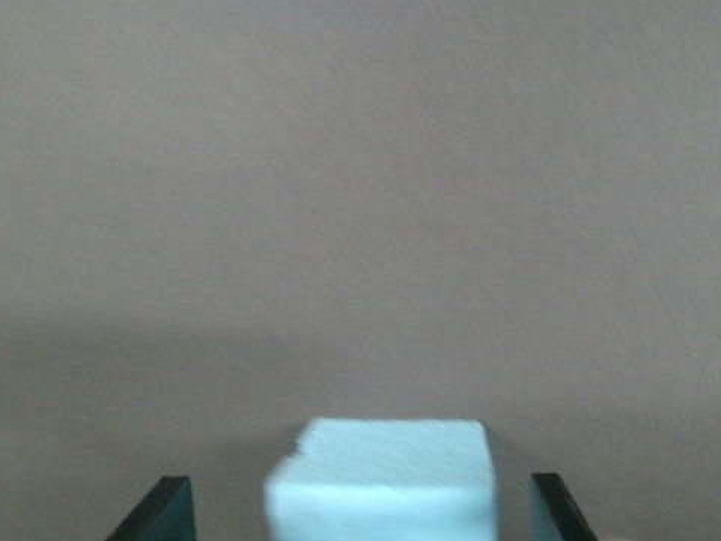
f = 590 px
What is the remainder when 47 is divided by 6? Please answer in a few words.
The remainder is 5.
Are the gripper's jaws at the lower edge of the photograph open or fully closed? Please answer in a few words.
The jaws are open.
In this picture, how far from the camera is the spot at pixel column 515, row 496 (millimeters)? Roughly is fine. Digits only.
198
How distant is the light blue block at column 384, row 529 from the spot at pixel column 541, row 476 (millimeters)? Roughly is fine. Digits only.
45
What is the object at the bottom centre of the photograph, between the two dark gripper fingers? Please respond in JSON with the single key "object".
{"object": "block"}
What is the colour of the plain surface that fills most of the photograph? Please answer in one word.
Grey
